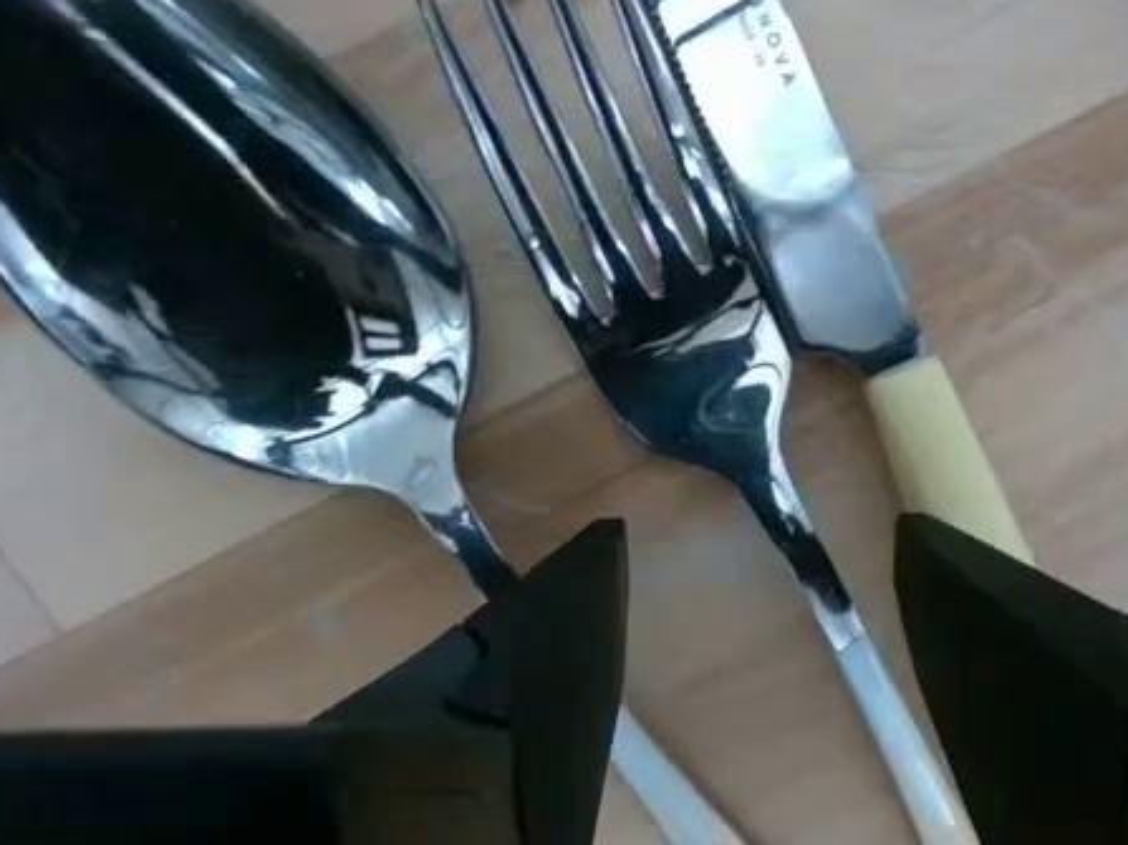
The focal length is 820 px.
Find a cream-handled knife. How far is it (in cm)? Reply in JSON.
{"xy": [836, 266], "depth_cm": 10.8}
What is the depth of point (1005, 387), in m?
0.120
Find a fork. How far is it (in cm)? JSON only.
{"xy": [619, 266], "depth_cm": 10.5}
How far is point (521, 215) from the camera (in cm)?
10.4
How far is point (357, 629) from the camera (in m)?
0.110
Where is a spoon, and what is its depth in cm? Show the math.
Pixel: (193, 215)
Edge pixels: (85, 370), (355, 101)
Apparent size = sqrt((355 - 85)^2 + (370 - 101)^2) = 381 px
Real size ≈ 4.0 cm
Distance from the camera = focal length * real size / apparent size = 820 * 4.0 / 381 = 8.6 cm
